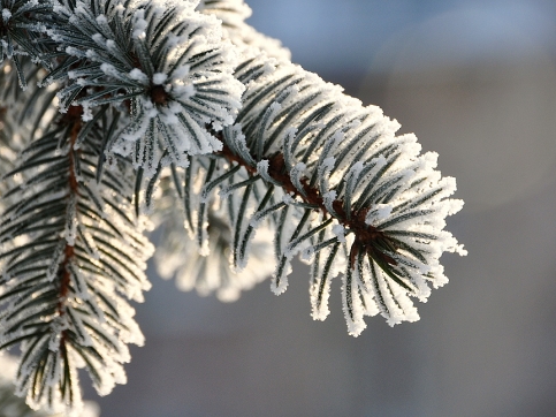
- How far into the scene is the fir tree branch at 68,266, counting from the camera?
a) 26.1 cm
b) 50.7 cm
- a)
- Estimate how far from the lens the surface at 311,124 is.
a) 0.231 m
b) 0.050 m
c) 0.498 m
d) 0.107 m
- a)
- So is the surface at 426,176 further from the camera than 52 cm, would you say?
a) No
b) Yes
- a)
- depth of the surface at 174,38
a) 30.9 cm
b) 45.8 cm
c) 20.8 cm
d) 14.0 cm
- c)
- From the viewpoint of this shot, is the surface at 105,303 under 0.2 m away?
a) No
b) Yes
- a)
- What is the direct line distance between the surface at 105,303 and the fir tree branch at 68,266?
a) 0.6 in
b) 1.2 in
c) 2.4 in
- a)
